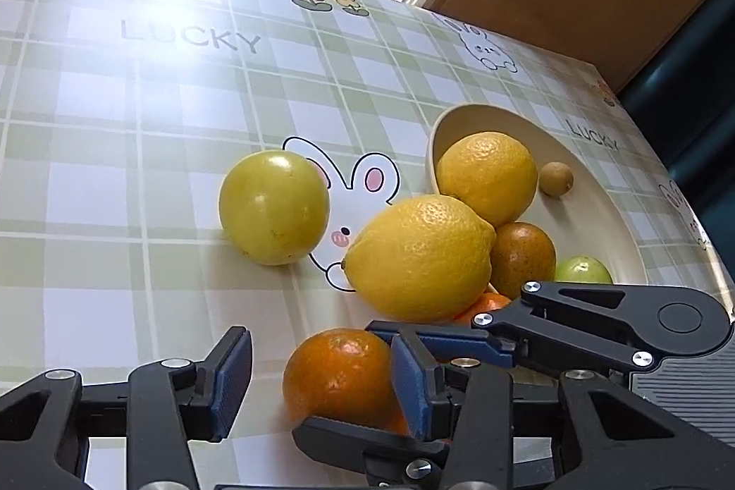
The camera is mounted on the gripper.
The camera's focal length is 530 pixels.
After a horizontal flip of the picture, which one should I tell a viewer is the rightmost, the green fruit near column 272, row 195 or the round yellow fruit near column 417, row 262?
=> the green fruit
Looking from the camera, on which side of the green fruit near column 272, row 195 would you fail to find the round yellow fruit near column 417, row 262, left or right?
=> left
